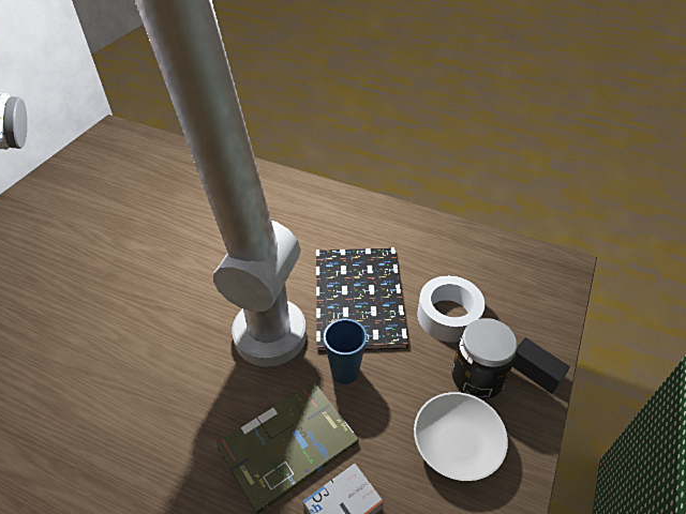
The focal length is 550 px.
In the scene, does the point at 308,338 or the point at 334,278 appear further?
the point at 334,278

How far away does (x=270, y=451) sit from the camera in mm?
823

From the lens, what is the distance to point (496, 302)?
103.1 cm

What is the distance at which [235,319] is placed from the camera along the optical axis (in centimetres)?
96.6

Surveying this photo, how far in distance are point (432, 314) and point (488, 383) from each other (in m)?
0.157

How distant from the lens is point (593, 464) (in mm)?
1602

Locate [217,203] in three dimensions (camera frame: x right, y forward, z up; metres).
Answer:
(-0.162, 0.714, 0.068)

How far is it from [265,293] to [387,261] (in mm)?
354

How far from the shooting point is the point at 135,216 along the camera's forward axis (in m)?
1.193

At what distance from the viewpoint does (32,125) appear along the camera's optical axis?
1267 mm

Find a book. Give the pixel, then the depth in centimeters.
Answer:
[361, 295], 102.7 centimeters

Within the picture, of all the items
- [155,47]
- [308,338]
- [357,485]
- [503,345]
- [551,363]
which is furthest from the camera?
[308,338]

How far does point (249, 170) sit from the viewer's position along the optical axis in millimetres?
697

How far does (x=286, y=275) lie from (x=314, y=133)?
6.625ft

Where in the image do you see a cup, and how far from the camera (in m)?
(345,341), 0.908 m

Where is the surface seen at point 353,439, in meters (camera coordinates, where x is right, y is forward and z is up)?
(0.015, 0.835, -0.277)

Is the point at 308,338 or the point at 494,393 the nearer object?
the point at 494,393

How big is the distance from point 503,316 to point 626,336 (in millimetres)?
1149

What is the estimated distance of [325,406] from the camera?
2.863ft
